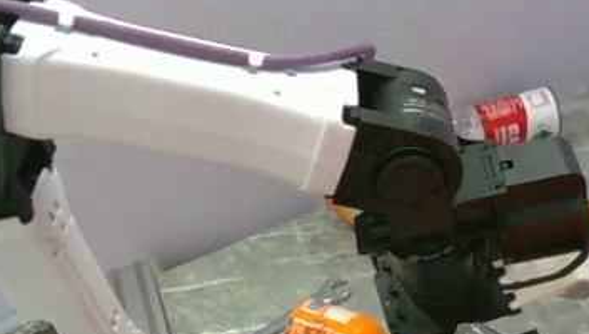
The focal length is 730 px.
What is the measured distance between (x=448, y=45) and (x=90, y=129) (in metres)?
0.573

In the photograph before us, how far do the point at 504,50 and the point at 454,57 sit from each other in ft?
0.224

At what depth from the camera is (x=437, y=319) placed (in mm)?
506

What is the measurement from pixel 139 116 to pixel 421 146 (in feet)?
0.480

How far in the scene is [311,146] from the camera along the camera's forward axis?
0.380 metres

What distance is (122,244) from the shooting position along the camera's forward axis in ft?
2.824

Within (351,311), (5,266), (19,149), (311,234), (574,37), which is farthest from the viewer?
(574,37)

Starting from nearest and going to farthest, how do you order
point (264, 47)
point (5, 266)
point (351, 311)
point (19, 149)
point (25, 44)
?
point (25, 44), point (19, 149), point (5, 266), point (351, 311), point (264, 47)

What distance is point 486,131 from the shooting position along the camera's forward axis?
858 millimetres

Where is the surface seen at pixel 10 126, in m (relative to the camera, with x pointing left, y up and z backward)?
(0.149, 0.021, -0.381)

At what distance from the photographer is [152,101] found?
37.5cm

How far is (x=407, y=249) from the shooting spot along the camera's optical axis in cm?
42.9

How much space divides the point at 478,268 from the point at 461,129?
441 mm

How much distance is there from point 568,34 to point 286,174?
2.138 ft

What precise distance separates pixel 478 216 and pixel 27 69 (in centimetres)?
25.7

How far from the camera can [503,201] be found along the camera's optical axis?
414 mm

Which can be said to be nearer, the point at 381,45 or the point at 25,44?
the point at 25,44

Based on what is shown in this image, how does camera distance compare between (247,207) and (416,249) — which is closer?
(416,249)

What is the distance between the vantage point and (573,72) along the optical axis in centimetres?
95.1

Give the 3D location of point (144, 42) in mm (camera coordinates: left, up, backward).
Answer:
(79, 64, -387)

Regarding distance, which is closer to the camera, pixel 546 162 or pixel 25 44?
pixel 25 44

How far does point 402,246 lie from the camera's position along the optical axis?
42.8 cm

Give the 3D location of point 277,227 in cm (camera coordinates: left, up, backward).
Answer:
(2.1, -7.6, -88.6)
